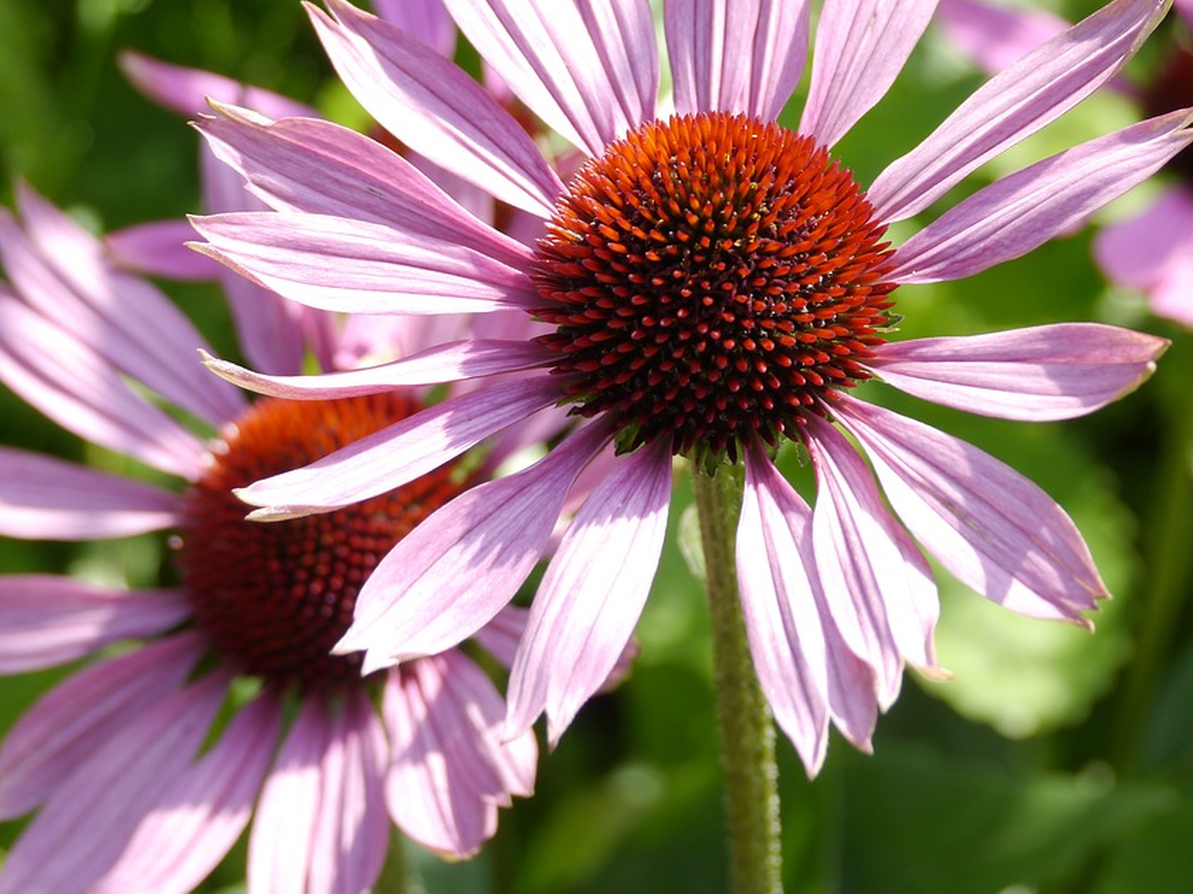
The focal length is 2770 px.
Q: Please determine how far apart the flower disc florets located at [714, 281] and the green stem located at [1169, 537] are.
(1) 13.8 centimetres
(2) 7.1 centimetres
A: (1) 13.8 centimetres
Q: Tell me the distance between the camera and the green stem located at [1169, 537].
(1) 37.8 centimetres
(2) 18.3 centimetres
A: (1) 37.8 centimetres
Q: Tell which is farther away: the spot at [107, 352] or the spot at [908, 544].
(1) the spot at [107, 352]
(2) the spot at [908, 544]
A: (1) the spot at [107, 352]
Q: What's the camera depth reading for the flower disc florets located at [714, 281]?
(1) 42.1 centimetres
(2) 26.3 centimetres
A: (2) 26.3 centimetres
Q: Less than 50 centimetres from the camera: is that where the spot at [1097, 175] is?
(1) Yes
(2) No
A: (1) Yes
